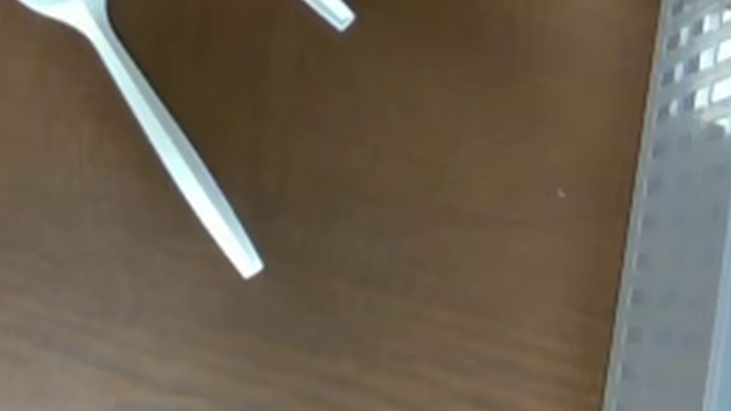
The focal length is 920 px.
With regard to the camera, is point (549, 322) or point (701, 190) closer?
point (701, 190)

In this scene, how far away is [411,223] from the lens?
1.089 feet

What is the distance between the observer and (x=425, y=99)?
337mm

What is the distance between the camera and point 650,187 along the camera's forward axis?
33.5 cm

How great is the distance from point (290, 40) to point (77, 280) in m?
0.11

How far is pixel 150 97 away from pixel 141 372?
0.10 metres

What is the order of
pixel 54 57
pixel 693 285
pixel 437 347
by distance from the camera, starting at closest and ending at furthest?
pixel 693 285 → pixel 54 57 → pixel 437 347

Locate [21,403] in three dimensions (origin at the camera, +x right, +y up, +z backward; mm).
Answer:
(-116, -67, -299)

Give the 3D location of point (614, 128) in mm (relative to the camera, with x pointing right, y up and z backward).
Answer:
(93, 29, -352)

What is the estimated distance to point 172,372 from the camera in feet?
1.02

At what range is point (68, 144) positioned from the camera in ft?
1.01

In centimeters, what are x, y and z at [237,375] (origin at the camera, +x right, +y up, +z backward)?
(-4.5, -5.9, -31.4)

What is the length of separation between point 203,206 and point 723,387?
17.2 centimetres

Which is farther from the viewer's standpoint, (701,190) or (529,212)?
(529,212)

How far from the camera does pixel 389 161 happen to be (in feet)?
1.09

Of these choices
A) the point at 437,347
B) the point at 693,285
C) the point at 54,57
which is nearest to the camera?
the point at 693,285

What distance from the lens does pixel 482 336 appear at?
1.096 ft

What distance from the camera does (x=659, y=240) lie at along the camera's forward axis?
0.32 meters

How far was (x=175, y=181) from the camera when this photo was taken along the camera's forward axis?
1.032 feet

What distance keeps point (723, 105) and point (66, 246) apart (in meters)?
0.22

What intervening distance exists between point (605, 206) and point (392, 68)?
0.313 feet

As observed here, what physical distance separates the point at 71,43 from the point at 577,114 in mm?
186

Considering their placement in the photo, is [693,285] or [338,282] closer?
[693,285]
